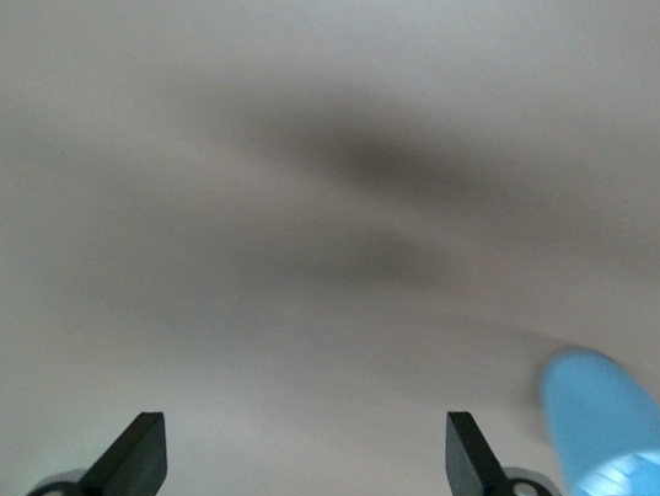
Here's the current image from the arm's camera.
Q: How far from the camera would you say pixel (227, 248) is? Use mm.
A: About 332mm from the camera.
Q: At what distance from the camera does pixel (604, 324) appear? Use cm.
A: Somewhere near 33.0cm.
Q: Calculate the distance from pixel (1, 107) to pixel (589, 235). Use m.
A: Around 0.385m, point to point.
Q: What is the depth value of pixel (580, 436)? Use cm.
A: The depth is 27.9cm.
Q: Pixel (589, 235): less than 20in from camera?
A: yep
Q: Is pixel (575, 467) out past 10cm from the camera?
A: yep
